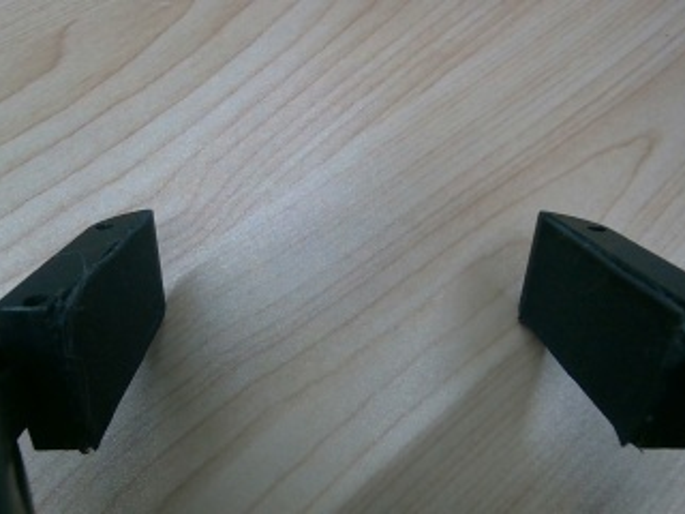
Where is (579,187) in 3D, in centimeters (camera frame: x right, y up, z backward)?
(6.0, 1.8, -12.1)

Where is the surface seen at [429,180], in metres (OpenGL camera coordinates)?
(0.022, 0.019, -0.118)

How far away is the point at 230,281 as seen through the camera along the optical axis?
10.5cm

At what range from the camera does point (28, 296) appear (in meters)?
0.062

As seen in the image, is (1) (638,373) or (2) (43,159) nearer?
(1) (638,373)

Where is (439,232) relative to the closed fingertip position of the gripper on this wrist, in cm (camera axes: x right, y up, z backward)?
(2.0, 1.2, 0.0)

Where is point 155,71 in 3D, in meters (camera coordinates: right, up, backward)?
(-0.052, 0.052, -0.125)

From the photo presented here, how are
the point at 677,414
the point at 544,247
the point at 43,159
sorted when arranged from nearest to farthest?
the point at 677,414
the point at 544,247
the point at 43,159

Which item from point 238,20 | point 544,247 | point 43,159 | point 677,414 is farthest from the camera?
point 238,20

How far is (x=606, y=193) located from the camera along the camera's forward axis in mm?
121

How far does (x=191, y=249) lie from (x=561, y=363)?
0.263 feet

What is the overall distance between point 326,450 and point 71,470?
0.167 ft

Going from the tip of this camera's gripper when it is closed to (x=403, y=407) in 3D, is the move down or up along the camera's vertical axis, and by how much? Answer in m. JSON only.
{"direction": "down", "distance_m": 0.025}

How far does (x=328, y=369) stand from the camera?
9.9 cm

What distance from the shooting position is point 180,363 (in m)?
0.097

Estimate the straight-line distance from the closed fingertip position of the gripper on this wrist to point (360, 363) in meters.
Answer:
0.021

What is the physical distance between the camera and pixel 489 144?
12.3 centimetres

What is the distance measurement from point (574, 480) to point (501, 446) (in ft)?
0.050

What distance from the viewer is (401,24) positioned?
13.8cm

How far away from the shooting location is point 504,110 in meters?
0.128

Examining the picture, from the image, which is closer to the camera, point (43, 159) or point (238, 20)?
point (43, 159)

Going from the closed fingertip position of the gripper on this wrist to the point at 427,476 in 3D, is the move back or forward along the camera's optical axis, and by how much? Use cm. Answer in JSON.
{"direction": "back", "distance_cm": 2.0}

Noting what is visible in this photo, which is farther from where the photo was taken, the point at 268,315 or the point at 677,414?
the point at 268,315

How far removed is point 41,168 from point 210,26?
0.203 feet

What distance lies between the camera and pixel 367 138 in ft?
0.399

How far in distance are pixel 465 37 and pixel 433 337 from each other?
9.0cm

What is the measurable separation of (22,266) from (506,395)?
0.367ft
